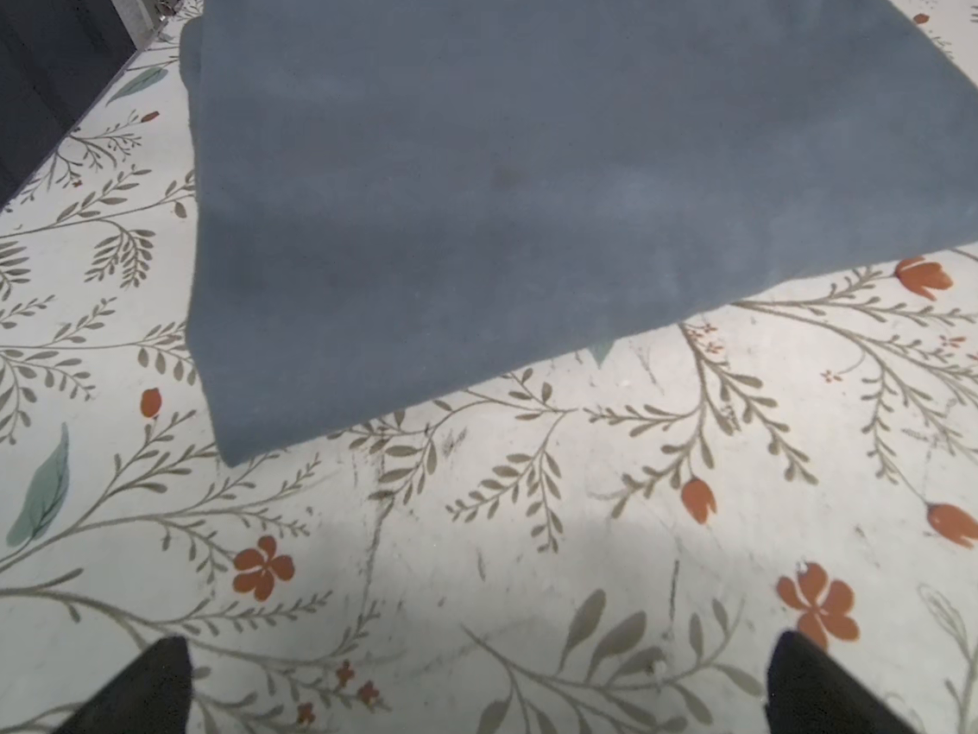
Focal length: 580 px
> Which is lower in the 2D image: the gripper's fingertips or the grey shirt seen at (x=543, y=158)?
In the 2D image, the gripper's fingertips appear lower than the grey shirt seen at (x=543, y=158).
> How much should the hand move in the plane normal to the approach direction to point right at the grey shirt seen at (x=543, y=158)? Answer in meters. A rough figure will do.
The gripper should go 0.02 meters right and 0.05 meters up.
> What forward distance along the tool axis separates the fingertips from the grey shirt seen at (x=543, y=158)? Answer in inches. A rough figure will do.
Around 5 inches to go.
